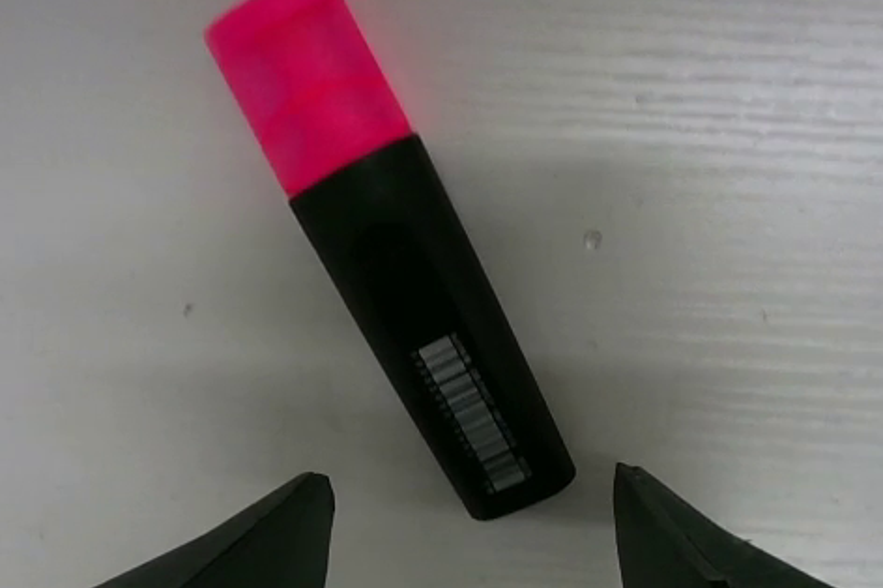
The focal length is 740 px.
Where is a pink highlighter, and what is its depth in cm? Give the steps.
Location: (371, 205)
Edge pixels: (334, 281), (457, 217)
Apparent size = sqrt((457 - 334)**2 + (281 - 217)**2) = 139 px
Actual size ~ 2.6 cm
Depth = focal length * actual size / apparent size = 740 * 2.6 / 139 = 13.8 cm
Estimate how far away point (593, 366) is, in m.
0.151
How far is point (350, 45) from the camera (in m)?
0.128
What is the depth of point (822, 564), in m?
0.156
